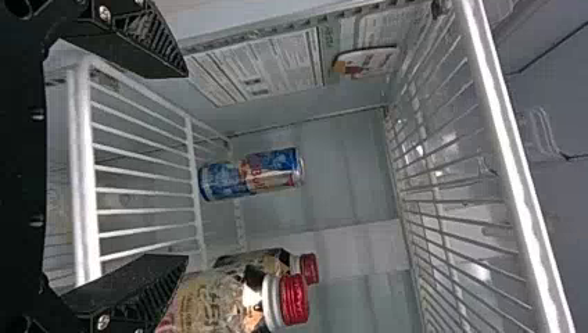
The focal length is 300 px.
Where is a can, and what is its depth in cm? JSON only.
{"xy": [268, 171], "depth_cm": 37.1}
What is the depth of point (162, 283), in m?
0.141
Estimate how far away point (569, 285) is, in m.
0.411
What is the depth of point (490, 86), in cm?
18.1
